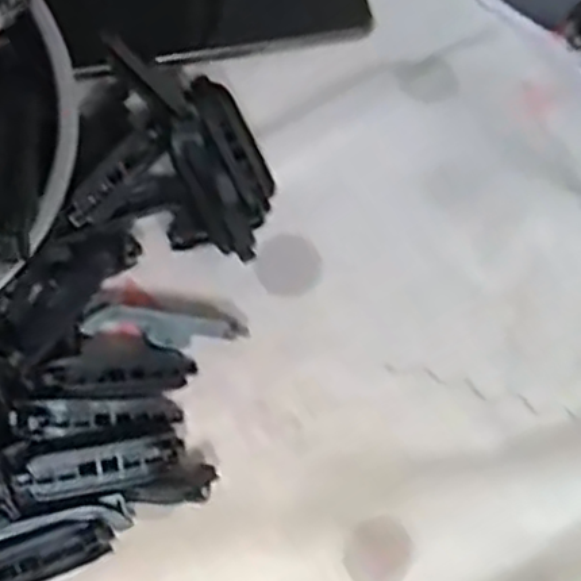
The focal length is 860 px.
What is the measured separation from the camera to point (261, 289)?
16.32 inches

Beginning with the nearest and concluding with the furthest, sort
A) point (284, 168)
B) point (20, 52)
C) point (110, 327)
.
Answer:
1. point (20, 52)
2. point (110, 327)
3. point (284, 168)

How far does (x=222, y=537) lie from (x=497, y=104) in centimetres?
25.7

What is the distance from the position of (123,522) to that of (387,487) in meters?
0.121

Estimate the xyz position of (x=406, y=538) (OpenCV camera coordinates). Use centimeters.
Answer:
(5.0, 11.1, 38.8)

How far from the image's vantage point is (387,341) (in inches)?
16.57

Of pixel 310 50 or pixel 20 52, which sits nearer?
pixel 20 52

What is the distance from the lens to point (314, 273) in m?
0.422

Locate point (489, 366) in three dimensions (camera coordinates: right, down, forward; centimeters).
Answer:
(9.2, 3.7, 42.5)

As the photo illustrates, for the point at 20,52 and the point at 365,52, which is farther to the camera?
the point at 365,52

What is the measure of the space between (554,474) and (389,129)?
0.601 feet

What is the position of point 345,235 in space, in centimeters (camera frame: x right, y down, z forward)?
(2.5, -2.6, 43.1)

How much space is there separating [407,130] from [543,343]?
124 millimetres

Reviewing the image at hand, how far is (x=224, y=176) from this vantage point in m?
0.399

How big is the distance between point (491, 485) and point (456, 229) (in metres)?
0.125

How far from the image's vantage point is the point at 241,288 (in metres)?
0.413

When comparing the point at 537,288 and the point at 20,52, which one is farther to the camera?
the point at 537,288

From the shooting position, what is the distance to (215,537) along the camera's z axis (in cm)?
37.2

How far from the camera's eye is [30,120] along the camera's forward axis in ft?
1.124

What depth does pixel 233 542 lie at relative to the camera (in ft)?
1.222

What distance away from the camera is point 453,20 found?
474 millimetres

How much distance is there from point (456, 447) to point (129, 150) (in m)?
0.204

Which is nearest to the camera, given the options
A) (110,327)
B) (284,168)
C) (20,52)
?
(20,52)
